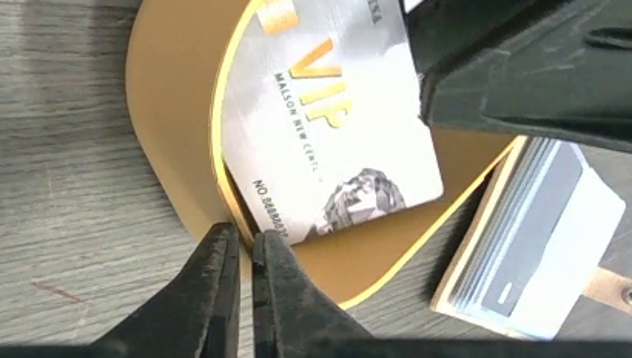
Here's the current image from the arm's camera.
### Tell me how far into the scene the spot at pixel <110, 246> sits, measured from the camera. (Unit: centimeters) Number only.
17.3

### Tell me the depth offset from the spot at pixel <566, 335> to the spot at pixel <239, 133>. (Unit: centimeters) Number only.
-28.9

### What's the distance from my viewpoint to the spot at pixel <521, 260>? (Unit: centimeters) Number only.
33.0

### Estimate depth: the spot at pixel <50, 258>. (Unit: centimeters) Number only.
16.2

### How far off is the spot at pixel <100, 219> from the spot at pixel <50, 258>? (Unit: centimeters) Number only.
1.6

